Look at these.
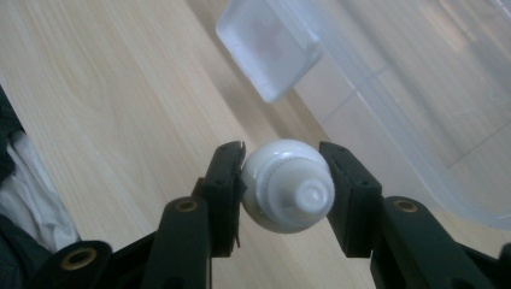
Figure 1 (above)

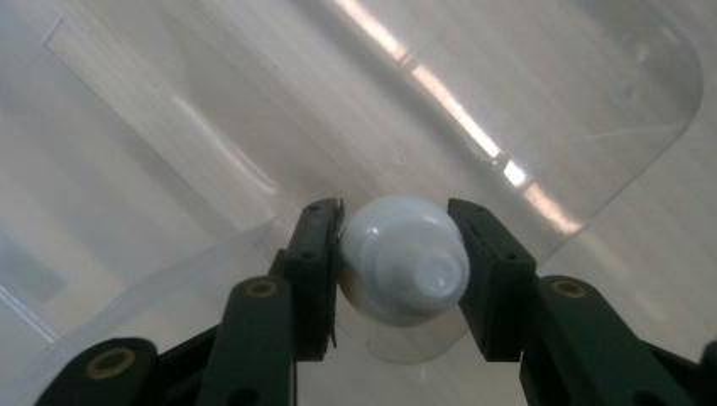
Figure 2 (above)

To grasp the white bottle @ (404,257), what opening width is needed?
2.7 centimetres
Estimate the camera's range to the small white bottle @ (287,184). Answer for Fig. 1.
7.1 centimetres
